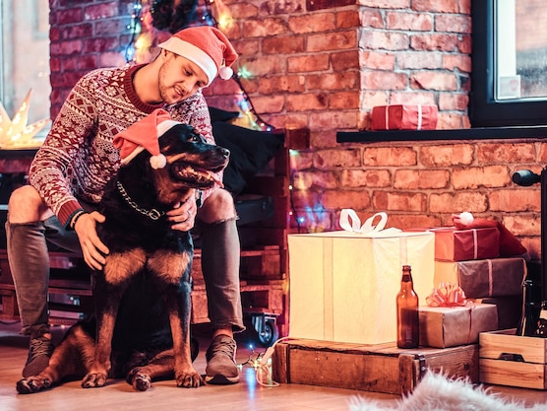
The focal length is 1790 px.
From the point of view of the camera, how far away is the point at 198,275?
6597 millimetres

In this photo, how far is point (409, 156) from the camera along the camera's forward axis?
666 cm

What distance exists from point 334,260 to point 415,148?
1.24 meters

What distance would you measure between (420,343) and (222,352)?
2.14ft

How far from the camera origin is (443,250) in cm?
582

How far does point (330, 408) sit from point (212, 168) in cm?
80

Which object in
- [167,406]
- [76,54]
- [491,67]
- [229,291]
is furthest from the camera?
[76,54]

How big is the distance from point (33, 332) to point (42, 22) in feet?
13.8

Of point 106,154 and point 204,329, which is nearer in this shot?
point 106,154

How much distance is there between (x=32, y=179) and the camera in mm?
5617

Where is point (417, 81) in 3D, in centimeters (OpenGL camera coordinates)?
(56, 48, -696)

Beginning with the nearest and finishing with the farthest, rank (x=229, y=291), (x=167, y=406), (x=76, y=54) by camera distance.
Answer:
(x=167, y=406), (x=229, y=291), (x=76, y=54)

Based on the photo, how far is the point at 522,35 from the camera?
6742mm

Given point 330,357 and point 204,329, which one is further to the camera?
point 204,329

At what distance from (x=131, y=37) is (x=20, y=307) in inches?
104

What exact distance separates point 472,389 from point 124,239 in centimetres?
111

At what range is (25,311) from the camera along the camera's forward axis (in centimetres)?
571

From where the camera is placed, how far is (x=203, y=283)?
6.57 metres

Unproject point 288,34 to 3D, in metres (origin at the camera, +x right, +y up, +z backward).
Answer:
(0.06, 0.68, -7.09)

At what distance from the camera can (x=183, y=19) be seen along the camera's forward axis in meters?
7.61

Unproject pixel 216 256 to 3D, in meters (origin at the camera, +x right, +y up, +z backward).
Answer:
(-0.18, -0.17, -5.82)

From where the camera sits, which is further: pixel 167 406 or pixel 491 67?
pixel 491 67

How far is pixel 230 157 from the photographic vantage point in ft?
21.9
